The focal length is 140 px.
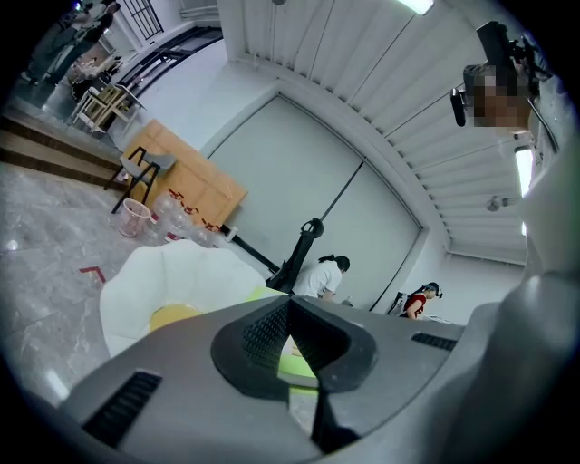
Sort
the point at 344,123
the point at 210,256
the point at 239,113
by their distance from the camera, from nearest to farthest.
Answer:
the point at 210,256
the point at 239,113
the point at 344,123

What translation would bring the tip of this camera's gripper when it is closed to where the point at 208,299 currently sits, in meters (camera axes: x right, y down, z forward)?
(-0.437, 0.318, 0.515)

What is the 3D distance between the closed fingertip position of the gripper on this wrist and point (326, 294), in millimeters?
1205

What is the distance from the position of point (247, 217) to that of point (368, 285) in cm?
205.2

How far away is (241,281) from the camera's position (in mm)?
712

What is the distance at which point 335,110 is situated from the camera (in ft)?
4.855

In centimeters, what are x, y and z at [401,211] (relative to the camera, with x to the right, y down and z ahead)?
(189.6, -32.0, 192.3)

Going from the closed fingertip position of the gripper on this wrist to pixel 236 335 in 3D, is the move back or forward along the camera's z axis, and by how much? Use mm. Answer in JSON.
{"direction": "back", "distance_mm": 52}

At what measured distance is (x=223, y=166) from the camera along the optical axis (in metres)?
1.569

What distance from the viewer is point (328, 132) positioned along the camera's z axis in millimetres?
1727

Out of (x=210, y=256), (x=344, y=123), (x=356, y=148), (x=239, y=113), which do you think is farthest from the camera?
(x=356, y=148)

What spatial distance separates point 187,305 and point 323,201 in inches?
68.01

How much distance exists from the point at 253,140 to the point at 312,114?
99.6 centimetres

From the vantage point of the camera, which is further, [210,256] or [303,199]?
[303,199]

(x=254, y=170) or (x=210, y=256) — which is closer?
(x=210, y=256)

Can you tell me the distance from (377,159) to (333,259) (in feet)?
5.448

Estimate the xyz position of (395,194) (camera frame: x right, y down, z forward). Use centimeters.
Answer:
(176.1, -59.8, 188.4)

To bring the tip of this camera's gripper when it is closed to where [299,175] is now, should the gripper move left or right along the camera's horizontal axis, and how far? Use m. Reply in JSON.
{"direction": "right", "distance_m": 0.128}

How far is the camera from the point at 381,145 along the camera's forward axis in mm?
1569

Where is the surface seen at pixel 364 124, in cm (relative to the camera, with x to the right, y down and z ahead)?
(107.8, -151.1, 150.5)

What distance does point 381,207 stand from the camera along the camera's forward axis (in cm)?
186.4

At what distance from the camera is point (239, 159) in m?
1.592

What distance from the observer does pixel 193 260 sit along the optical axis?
0.615 m

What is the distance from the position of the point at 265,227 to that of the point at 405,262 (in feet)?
7.961

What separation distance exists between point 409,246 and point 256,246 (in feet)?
8.496

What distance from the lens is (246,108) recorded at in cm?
139.7
